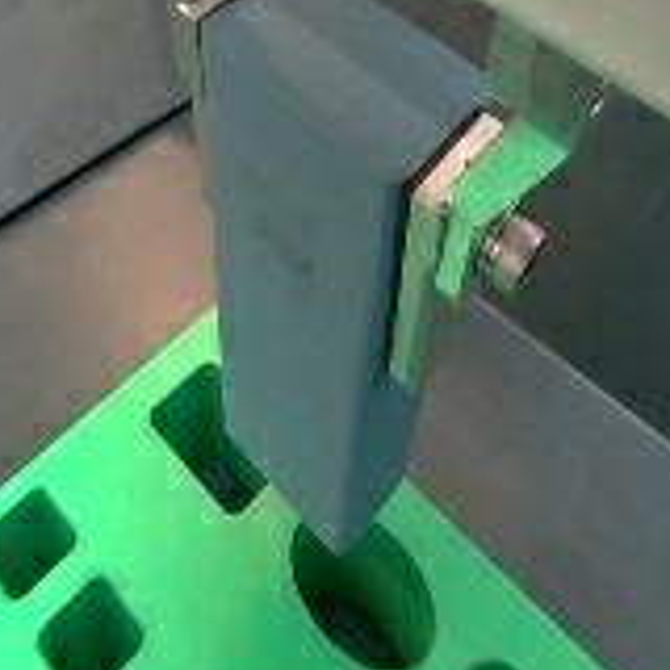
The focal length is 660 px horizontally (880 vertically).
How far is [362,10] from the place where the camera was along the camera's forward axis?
13.3 centimetres

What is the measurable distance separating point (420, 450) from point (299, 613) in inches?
4.67

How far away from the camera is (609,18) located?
0.073 metres

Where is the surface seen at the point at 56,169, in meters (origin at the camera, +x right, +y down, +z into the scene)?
(-0.176, -0.078, 0.406)

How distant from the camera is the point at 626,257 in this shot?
318mm

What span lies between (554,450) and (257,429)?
194 millimetres

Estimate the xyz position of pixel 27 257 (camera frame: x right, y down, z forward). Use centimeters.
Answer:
(-18.0, -3.4, 37.3)

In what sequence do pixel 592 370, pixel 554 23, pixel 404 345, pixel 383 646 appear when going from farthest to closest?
1. pixel 592 370
2. pixel 383 646
3. pixel 404 345
4. pixel 554 23

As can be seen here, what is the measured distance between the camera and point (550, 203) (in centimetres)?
33.4

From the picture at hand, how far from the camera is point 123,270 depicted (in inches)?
14.64

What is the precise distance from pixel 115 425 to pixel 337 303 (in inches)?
5.91

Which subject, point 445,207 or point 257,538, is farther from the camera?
point 257,538

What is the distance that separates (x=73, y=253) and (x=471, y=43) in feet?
0.782

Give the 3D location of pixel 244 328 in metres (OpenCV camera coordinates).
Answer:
(-0.022, -0.001, 0.160)

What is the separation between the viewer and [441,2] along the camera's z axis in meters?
0.358

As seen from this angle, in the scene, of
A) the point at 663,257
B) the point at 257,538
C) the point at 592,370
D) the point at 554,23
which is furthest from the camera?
the point at 592,370

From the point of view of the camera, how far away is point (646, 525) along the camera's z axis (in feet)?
0.991

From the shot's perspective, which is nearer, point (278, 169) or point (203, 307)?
point (278, 169)

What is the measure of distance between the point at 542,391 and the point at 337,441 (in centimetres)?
21.8

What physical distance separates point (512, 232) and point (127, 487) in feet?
0.562

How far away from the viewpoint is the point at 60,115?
16.19 inches

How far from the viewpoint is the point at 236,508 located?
29.2 centimetres

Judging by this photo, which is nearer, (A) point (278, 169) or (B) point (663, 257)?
(A) point (278, 169)
